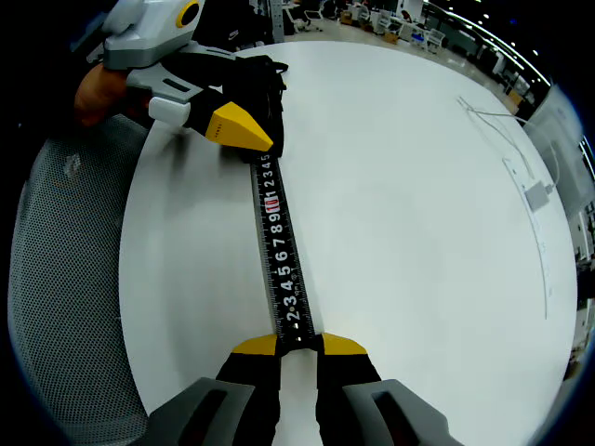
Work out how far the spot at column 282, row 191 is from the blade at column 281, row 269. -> Approximately 5.6 centimetres.
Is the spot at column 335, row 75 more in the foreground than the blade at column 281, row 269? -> Nope
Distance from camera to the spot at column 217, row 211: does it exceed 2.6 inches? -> Yep
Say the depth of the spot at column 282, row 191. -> That's 13.8 centimetres.
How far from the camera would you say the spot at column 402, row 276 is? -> I'd estimate 13.2 centimetres.
